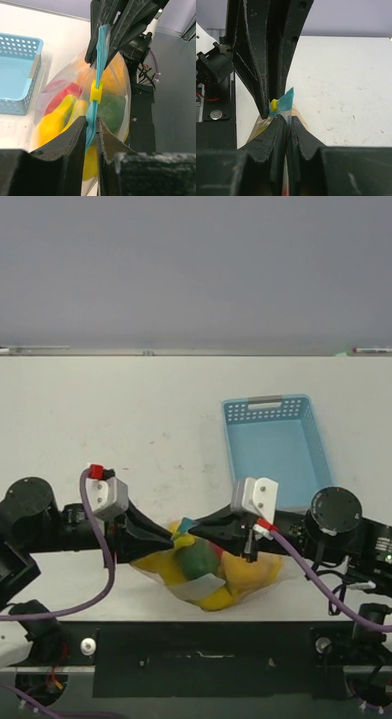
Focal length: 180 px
estimated 3D distance, pixel column 213, row 46 to the slider at column 272, row 106	31 centimetres
d(pixel column 233, row 143, pixel column 350, row 120)	34 centimetres
less depth (pixel column 350, row 120 vs the slider at column 272, row 106)	the slider at column 272, row 106
closer: pixel column 367, row 77 or pixel column 213, row 46	pixel column 213, row 46
viewer distance to pixel column 209, row 87	48 centimetres
deeper object, pixel column 233, row 143 vs pixel column 262, row 71	pixel column 233, row 143
pixel column 357, row 91 depth estimate	63 centimetres
pixel column 357, row 91 ↔ pixel column 262, row 71 distance	52 centimetres
